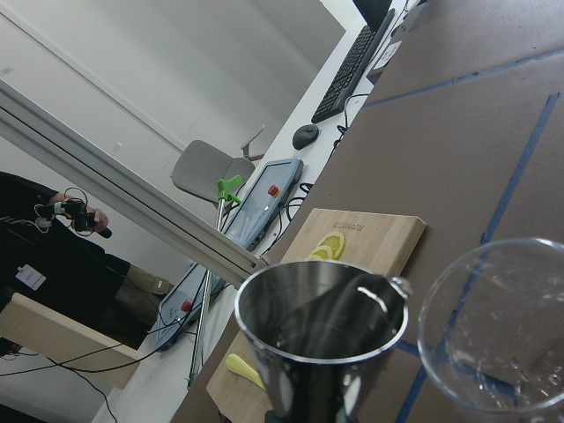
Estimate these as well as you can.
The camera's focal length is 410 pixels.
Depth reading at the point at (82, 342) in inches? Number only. 45.1
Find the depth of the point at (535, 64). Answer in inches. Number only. 19.6
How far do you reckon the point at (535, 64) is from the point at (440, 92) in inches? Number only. 5.7
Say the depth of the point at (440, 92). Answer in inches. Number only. 24.6
